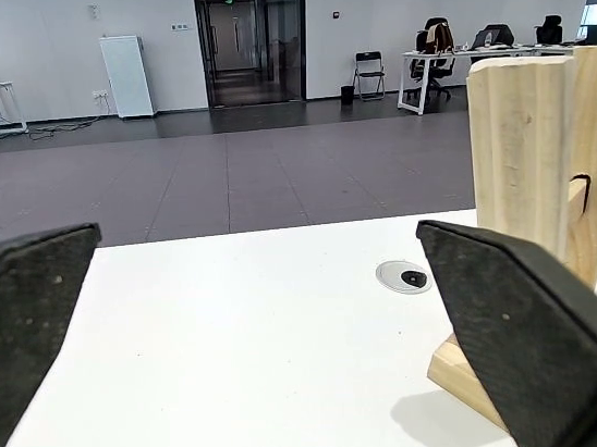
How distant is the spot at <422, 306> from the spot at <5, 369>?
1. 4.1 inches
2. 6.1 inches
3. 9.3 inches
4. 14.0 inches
4
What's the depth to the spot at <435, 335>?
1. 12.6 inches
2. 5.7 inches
1
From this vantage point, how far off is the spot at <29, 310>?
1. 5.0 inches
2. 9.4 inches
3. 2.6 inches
3
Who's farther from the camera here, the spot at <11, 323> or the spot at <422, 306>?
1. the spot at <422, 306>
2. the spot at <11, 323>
1
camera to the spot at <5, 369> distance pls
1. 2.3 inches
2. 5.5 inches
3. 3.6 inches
1
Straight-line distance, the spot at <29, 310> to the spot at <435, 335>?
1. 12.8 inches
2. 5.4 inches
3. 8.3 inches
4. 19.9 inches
1
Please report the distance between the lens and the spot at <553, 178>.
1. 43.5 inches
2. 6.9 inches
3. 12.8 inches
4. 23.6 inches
2
